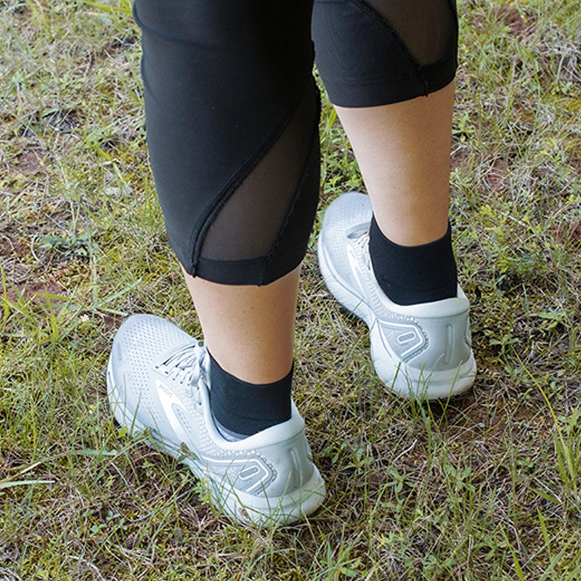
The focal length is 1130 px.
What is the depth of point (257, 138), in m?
0.816
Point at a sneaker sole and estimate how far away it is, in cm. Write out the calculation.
Position in the image: (222, 489)
Edges: (113, 415), (303, 518)
Apparent size = √((303 - 113)² + (518 - 415)²) = 216 px
Actual size ≈ 19.2 cm
Depth = focal length × actual size / apparent size = 1130 × 19.2 / 216 = 100.4 cm
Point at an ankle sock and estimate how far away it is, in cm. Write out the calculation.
Position in the image: (413, 268)
Edges: (369, 253), (457, 284)
Apparent size = √((457 - 369)² + (284 - 253)²) = 93 px
Actual size ≈ 8.8 cm
Depth = focal length × actual size / apparent size = 1130 × 8.8 / 93 = 106.9 cm
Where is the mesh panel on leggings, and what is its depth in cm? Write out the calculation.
Position in the image: (263, 194)
Edges: (224, 260), (312, 94)
Apparent size = √((312 - 224)² + (260 - 94)²) = 188 px
Actual size ≈ 13.9 cm
Depth = focal length × actual size / apparent size = 1130 × 13.9 / 188 = 83.5 cm
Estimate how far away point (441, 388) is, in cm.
108.7
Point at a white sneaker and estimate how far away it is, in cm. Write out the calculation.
Position in the image: (192, 433)
Edges: (113, 341), (307, 513)
Apparent size = √((307 - 113)² + (513 - 341)²) = 259 px
Actual size ≈ 23.6 cm
Depth = focal length × actual size / apparent size = 1130 × 23.6 / 259 = 103.0 cm
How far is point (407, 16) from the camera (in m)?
0.924
